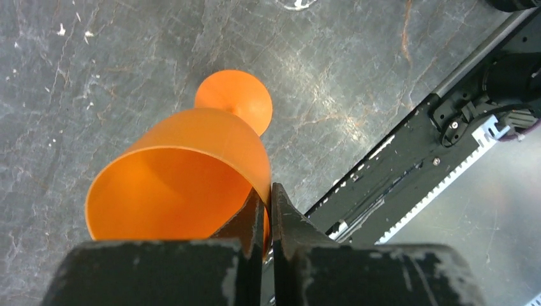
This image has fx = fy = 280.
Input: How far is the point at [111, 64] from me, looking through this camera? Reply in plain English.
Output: That's 0.294 m.
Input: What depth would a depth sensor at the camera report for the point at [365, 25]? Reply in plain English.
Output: The point at [365, 25] sits about 0.325 m away.
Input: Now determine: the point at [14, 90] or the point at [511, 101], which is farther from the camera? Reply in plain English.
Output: The point at [511, 101], I'd say.
